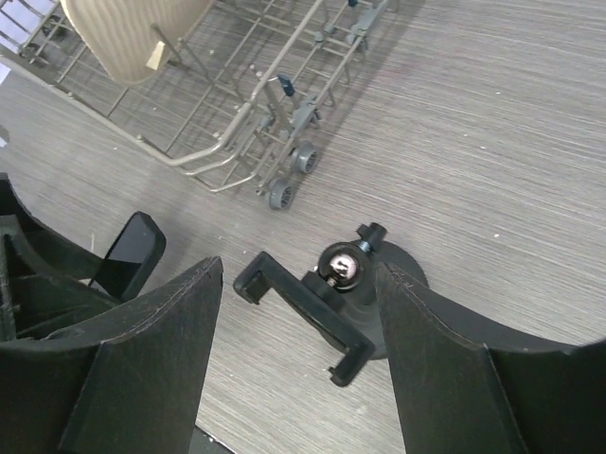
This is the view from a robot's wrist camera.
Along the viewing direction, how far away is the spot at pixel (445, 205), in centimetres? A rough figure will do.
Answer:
about 36 centimetres
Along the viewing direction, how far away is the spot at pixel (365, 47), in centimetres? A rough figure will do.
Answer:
about 36 centimetres
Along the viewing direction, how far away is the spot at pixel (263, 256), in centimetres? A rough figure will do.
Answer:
about 18 centimetres
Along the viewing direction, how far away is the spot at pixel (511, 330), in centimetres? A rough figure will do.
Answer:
about 8 centimetres
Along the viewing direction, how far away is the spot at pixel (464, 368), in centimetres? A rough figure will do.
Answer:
about 7 centimetres
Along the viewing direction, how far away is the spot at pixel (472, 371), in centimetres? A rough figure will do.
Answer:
about 6 centimetres
